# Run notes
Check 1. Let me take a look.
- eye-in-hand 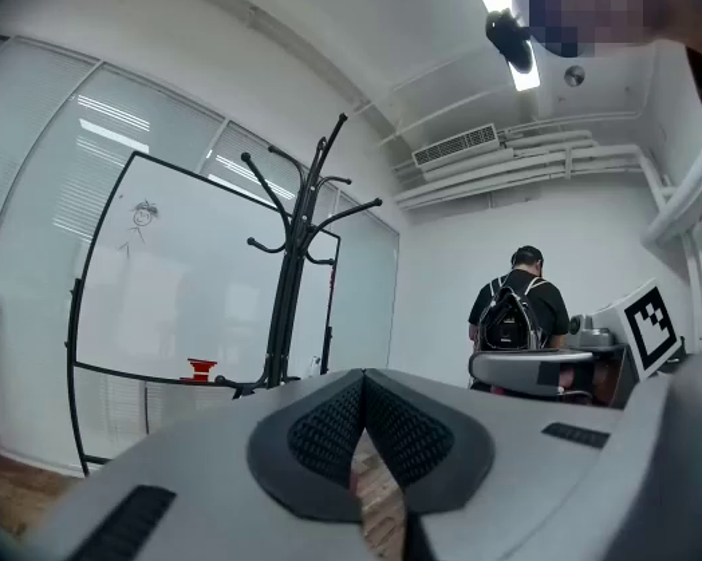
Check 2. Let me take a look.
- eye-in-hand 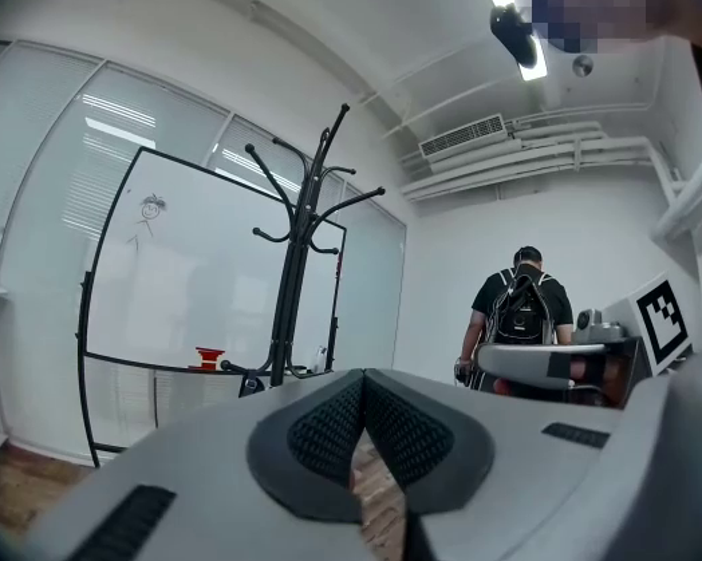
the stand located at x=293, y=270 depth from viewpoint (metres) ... 0.47
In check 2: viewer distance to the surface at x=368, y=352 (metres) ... 1.99
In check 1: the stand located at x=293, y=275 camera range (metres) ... 0.47
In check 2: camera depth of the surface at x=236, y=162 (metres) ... 1.13
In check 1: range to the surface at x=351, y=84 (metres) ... 1.67
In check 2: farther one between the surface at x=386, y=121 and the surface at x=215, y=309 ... surface at x=386, y=121
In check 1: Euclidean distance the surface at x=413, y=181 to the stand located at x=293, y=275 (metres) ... 2.70
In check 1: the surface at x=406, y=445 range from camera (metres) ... 0.07
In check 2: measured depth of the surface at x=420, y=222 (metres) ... 2.54
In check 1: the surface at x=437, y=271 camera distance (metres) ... 2.25
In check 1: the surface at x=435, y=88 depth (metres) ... 1.42
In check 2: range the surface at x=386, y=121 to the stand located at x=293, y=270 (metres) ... 2.61
